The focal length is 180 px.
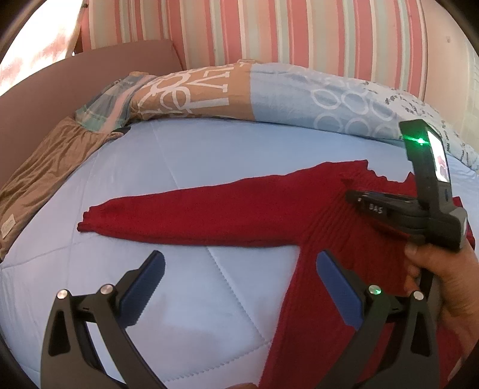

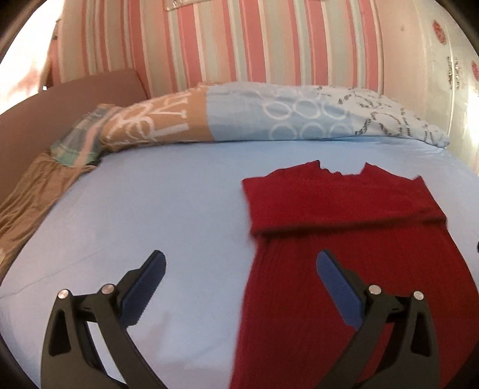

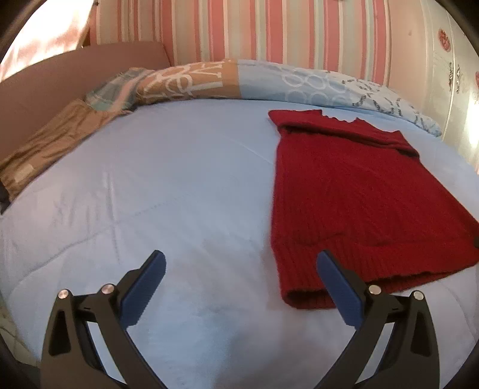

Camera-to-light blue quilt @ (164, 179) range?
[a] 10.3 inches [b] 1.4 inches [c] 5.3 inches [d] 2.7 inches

a

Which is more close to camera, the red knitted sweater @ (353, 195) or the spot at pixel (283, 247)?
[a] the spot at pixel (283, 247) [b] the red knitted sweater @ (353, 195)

a

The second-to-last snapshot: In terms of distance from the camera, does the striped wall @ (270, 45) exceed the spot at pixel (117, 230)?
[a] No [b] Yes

b

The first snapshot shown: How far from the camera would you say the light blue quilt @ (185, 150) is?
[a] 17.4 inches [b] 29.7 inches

a

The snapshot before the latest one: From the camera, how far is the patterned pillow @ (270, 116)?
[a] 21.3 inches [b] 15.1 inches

a

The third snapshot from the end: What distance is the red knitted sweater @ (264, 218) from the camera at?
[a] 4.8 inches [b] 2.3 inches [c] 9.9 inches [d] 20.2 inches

c

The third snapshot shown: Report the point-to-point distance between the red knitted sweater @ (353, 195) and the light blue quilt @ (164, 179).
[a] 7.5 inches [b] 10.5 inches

b

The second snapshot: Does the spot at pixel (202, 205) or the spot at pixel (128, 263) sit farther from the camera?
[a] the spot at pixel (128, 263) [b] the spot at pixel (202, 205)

b

